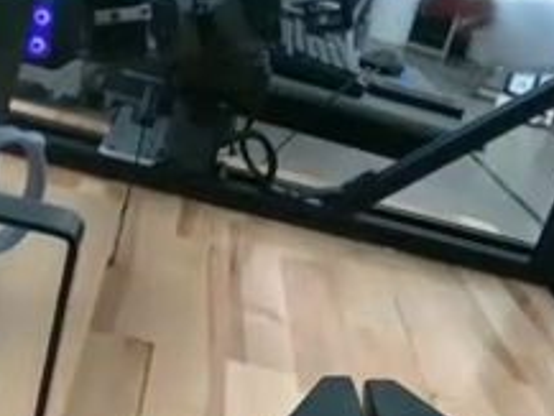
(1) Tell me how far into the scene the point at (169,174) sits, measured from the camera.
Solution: 66.5 cm
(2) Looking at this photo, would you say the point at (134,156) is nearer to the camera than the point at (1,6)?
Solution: no
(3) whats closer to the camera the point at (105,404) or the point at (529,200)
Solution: the point at (105,404)
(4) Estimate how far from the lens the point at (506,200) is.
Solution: 79.0 cm
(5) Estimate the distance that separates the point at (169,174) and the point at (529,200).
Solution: 35.0 cm
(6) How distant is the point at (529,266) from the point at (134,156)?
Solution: 35.5 cm
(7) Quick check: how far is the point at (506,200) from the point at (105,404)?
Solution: 53.7 cm
